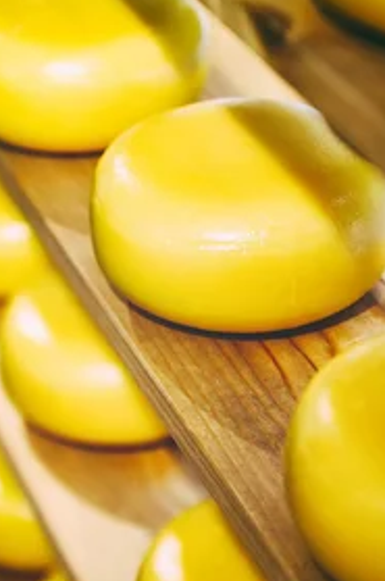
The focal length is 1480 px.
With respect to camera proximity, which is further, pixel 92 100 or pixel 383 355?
pixel 92 100

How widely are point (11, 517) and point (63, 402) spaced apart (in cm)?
38

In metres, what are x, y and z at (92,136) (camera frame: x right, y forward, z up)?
(-0.08, 1.23, 0.13)

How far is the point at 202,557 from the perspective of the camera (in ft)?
3.58

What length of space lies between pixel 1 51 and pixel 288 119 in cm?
28

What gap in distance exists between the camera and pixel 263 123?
3.57ft

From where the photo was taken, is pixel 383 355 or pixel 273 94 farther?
pixel 273 94

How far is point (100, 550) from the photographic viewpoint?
4.10 ft

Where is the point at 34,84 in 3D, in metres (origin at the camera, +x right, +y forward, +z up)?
(-0.13, 1.21, 0.17)

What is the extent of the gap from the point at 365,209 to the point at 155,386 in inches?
7.4

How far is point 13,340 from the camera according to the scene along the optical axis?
4.40 feet

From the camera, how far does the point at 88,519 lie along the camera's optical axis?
4.19 feet

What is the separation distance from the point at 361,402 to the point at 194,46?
0.54m

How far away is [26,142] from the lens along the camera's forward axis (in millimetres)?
1237

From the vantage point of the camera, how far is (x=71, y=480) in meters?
1.33

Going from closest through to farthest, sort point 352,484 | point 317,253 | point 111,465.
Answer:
point 352,484 → point 317,253 → point 111,465

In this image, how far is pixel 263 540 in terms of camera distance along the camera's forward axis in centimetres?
83

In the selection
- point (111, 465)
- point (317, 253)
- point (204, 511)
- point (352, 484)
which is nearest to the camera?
point (352, 484)

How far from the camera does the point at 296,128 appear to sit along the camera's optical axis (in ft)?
3.56

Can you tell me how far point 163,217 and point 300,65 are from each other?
32 cm

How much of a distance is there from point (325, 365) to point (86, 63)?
0.44m

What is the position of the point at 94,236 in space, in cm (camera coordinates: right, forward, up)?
(-7, 104, 4)

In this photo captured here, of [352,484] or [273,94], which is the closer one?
[352,484]
